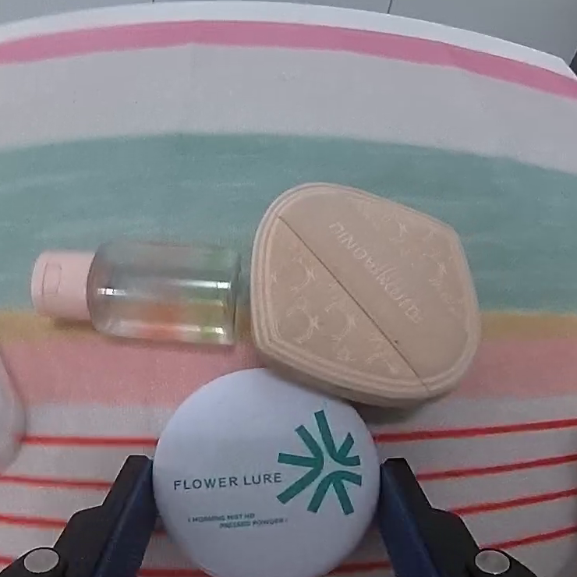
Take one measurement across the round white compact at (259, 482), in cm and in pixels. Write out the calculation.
Physical size ~ 5.6 cm
Edges: (159, 439), (367, 528)
Size in the image = sqrt((367 - 159)**2 + (528 - 439)**2) = 226 px
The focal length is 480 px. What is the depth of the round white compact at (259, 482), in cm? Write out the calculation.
Depth = focal length * physical size / size in the image = 480 * 5.6 / 226 = 11.9 cm
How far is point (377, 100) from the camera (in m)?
0.207
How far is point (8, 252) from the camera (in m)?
0.155
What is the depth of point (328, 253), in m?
0.123
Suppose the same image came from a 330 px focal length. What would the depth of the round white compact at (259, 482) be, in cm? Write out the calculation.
Depth = focal length * physical size / size in the image = 330 * 5.6 / 226 = 8.2 cm
